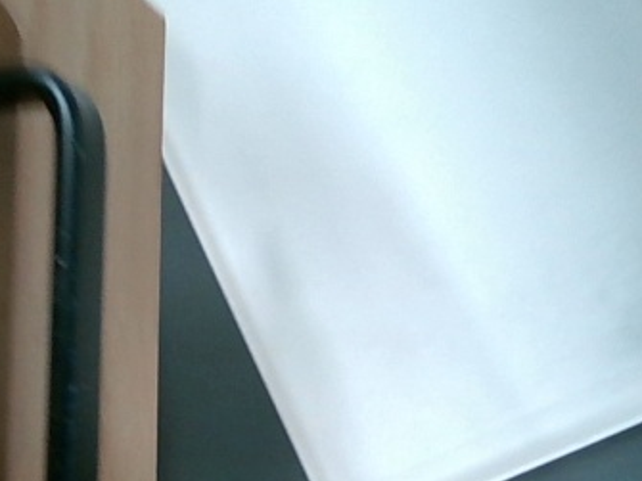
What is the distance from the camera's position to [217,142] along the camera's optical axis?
17.94 inches

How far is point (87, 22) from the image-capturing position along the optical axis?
0.722 feet

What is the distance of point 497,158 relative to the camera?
1.354 feet

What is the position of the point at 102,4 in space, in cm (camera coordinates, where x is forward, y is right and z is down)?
(23.1, -6.8, -7.3)

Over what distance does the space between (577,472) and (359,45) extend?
0.263 m

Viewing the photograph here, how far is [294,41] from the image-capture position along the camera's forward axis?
1.485 feet

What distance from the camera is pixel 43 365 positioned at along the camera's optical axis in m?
0.173

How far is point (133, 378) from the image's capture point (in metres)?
0.215

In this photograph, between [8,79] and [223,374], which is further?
[223,374]

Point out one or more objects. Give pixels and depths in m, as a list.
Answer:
- handle (69, 422): 0.150 m
- tray (495, 190): 0.410 m

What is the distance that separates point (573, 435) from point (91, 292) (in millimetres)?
298

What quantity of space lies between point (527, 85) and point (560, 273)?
0.103m

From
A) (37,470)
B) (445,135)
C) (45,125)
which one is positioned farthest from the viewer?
(445,135)

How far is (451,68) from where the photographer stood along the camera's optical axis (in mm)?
426

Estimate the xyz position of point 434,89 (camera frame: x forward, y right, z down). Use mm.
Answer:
(427, 62, -83)

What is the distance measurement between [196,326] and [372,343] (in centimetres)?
10.8

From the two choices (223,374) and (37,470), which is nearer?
(37,470)

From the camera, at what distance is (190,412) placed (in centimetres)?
43.6
